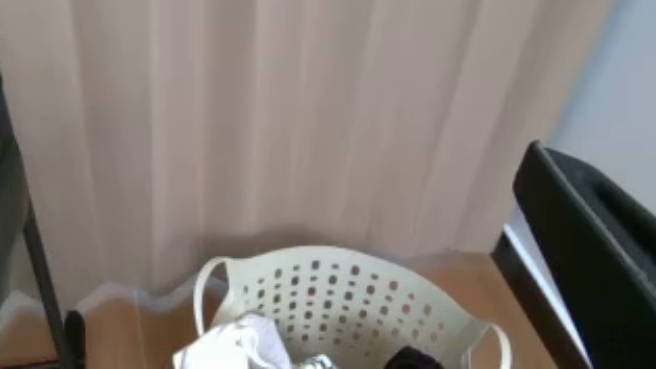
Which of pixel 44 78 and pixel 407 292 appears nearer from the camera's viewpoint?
pixel 44 78

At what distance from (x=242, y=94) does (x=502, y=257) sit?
0.790 meters

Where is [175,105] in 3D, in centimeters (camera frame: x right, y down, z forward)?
(-25.0, -13.0, 109.2)

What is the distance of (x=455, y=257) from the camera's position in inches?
64.92

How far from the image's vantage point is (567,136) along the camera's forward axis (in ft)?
4.490

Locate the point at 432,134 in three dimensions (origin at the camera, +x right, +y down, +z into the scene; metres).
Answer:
(0.192, -0.095, 1.343)

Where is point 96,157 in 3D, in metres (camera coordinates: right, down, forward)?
(-0.412, -0.049, 1.163)

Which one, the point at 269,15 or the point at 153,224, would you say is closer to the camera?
the point at 269,15

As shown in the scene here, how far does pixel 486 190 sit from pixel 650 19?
473 mm

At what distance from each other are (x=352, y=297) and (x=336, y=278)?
0.162 ft

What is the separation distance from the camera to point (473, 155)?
1419 millimetres

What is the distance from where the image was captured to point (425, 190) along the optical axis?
1.458 m

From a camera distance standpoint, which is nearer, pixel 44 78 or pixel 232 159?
pixel 44 78

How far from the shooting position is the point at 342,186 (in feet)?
4.496

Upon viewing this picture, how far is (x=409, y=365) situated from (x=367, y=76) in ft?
1.570

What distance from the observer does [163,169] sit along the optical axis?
1.172m

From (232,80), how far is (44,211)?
41.5 centimetres

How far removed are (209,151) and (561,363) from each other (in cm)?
84.2

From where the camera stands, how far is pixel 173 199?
1.246 meters

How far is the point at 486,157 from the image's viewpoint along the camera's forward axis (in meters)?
1.438

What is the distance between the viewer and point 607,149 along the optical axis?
1.278m
